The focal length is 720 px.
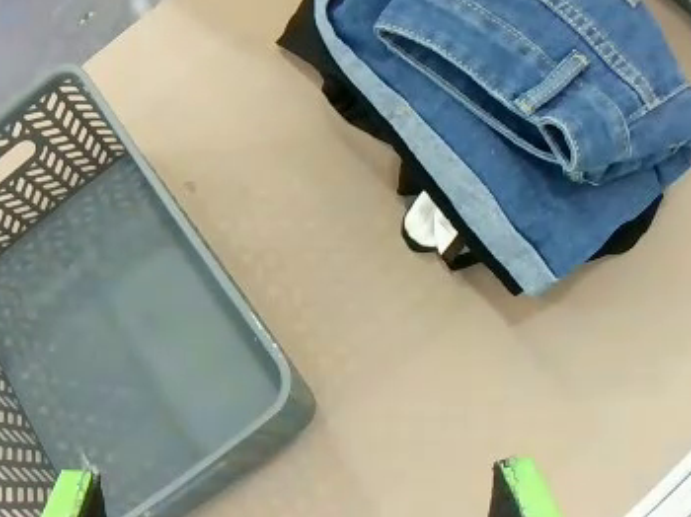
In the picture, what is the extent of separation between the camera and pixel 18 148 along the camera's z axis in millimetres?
511

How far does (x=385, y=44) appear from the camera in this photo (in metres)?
0.439

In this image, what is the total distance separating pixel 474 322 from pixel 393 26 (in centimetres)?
21.3

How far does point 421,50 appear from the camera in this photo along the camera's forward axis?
16.86 inches

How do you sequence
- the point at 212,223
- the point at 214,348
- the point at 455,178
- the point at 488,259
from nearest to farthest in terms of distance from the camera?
the point at 455,178 → the point at 488,259 → the point at 214,348 → the point at 212,223

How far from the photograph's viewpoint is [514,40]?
1.353 feet

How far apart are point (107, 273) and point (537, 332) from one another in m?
0.337

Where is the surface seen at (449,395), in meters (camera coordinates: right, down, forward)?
(0.073, 0.095, 0.488)

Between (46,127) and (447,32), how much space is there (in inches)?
12.18

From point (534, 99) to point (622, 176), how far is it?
0.244ft

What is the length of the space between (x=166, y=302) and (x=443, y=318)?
0.210 meters

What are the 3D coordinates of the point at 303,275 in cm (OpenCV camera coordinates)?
(-3.2, 1.3, 53.3)

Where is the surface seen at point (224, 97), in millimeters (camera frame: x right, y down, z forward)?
(-103, -138, 594)

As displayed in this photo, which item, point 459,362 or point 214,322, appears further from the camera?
point 214,322

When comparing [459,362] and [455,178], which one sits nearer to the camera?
[455,178]

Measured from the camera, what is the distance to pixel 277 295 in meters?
0.531

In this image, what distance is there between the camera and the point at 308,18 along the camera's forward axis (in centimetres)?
57.0

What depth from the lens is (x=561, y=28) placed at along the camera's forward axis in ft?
1.353

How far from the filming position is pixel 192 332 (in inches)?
20.81

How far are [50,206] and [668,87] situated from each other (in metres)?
0.491

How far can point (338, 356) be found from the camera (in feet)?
1.672

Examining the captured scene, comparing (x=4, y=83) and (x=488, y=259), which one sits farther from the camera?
(x=4, y=83)

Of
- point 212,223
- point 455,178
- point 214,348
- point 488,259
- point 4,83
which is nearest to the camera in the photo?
point 455,178
